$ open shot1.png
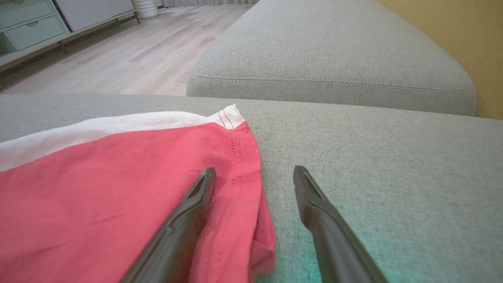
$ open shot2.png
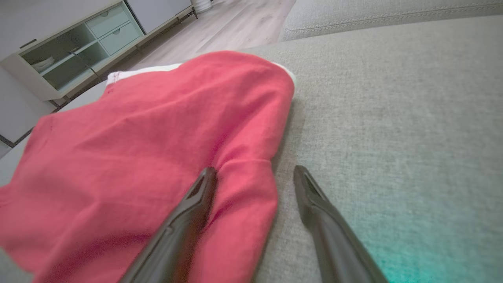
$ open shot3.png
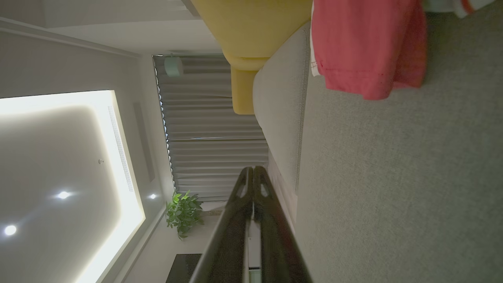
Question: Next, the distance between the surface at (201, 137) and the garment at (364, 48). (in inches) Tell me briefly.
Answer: About 155.4 inches.

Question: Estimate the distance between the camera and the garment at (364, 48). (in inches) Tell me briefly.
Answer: Approximately 4.9 inches.

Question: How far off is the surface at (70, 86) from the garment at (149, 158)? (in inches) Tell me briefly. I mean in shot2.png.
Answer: Best guess: 80.1 inches.

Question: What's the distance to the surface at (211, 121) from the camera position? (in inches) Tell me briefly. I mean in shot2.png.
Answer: Close to 4.1 inches.

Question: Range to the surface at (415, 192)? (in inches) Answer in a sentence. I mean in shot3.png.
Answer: Its depth is about 5.3 inches.

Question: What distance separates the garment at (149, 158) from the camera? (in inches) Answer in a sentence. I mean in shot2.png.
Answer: It's roughly 4.0 inches from the lens.

